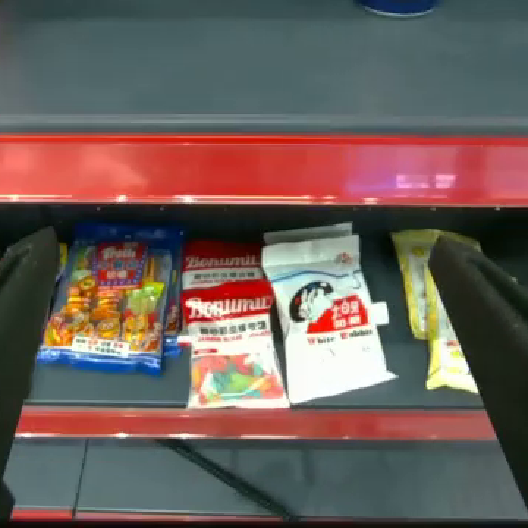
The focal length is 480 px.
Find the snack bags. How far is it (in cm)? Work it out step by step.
Position in the image: (228, 317)
Edge pixels: (232, 281), (238, 406)
Size in the image = sqrt((238 - 232)^2 + (406 - 281)^2) = 125 px
Actual size: about 16.5 cm
Distance from the camera = focal length * actual size / size in the image = 480 * 16.5 / 125 = 63.4 cm
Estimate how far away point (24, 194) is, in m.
0.29
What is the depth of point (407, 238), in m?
0.74
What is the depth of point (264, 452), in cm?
94.7
